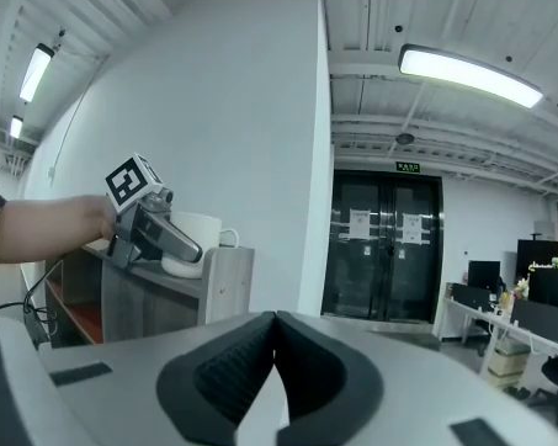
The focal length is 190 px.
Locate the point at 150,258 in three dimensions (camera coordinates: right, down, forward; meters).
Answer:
(-0.205, 0.057, 0.260)

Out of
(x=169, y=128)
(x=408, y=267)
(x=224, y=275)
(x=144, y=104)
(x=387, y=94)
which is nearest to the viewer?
(x=224, y=275)

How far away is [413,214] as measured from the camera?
102.76 inches

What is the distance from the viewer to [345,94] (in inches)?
62.99

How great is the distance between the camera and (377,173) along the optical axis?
9.364 feet

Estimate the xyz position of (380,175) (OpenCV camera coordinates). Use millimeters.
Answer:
(1699, -793, 2851)

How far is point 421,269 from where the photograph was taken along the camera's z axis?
2451 millimetres

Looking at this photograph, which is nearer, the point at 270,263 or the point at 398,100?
the point at 270,263

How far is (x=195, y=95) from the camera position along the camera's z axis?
0.437m

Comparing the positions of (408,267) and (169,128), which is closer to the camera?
(169,128)

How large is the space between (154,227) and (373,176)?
3283 mm

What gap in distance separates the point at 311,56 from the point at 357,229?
9.201 ft

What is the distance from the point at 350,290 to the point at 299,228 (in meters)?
2.866

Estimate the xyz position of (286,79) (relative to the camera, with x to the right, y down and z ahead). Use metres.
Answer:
(0.019, -0.346, 0.380)

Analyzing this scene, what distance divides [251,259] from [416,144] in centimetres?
292.3

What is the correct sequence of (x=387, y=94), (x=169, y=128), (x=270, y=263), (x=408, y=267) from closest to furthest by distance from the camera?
(x=270, y=263), (x=169, y=128), (x=387, y=94), (x=408, y=267)

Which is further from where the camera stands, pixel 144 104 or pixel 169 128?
pixel 144 104

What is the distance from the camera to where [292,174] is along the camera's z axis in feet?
1.133

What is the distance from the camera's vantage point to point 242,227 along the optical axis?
13.82 inches

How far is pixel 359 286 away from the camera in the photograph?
8.945ft

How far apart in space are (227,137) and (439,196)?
134.81 inches

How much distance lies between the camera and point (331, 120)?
1815 mm

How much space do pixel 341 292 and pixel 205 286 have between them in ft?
9.826
